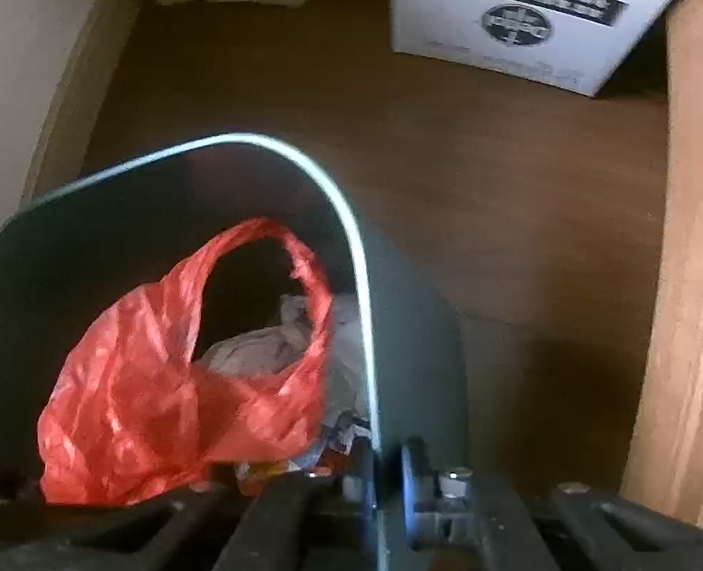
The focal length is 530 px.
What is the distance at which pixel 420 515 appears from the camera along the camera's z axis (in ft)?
0.288

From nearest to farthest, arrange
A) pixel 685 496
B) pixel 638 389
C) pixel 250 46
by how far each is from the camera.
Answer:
pixel 685 496
pixel 638 389
pixel 250 46

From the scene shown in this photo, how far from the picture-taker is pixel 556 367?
438mm

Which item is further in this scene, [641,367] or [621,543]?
[641,367]

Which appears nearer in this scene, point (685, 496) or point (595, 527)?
point (595, 527)

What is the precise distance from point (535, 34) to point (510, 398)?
318 millimetres

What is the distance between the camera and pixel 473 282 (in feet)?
1.487

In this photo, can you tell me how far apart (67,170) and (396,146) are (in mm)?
341

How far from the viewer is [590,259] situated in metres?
0.446

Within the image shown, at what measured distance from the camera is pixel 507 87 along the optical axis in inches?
18.54

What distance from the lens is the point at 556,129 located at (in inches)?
18.20

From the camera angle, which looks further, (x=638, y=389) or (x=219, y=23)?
(x=219, y=23)

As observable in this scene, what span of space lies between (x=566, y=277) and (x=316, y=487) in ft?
1.348

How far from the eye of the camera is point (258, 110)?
0.492m

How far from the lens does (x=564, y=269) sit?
17.60 inches

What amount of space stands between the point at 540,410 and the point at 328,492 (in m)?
0.390

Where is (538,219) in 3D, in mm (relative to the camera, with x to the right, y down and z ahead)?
(169, -62, 455)

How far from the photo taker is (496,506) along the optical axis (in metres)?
0.077

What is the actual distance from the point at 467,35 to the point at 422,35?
0.141ft

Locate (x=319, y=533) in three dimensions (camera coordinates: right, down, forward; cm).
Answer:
(-0.6, 4.3, 8.5)

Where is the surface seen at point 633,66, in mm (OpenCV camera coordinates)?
(292, -239, 462)

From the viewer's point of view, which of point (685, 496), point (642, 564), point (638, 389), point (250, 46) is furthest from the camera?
point (250, 46)

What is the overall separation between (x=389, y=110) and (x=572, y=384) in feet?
1.002
